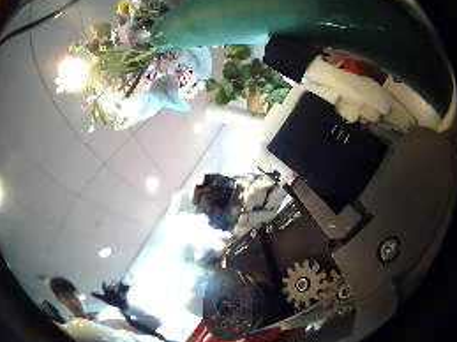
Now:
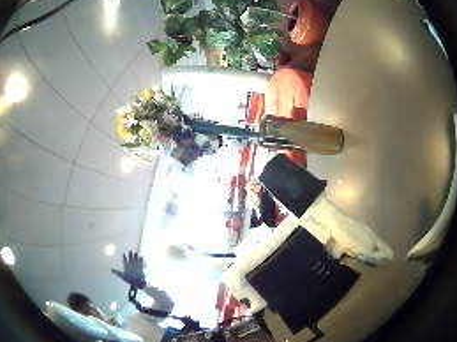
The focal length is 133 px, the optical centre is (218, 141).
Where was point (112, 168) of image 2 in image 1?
[136, 183]
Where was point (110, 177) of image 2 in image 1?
[132, 188]
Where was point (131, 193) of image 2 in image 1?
[146, 209]
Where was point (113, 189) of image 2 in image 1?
[131, 200]
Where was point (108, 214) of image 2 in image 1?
[117, 220]
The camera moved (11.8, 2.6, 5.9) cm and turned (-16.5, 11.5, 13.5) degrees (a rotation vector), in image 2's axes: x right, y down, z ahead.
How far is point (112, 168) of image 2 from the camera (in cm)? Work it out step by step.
In image 1: (136, 183)
Lens distortion: too large to triangulate
Depth: about 183.8 cm
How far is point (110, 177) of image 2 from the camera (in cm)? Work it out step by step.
In image 1: (132, 188)
Lens distortion: too large to triangulate
Depth: about 179.5 cm
